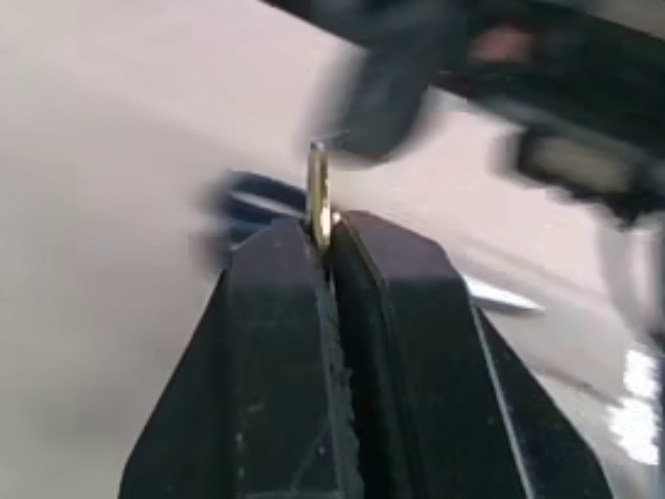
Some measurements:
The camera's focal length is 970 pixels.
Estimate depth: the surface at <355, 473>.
About 65 millimeters.
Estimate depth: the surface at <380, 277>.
About 79 millimeters.
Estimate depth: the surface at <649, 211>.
About 215 millimeters.
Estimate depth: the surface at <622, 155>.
About 210 millimeters.
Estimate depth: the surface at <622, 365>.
About 486 millimeters.
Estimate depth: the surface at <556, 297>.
About 508 millimeters.
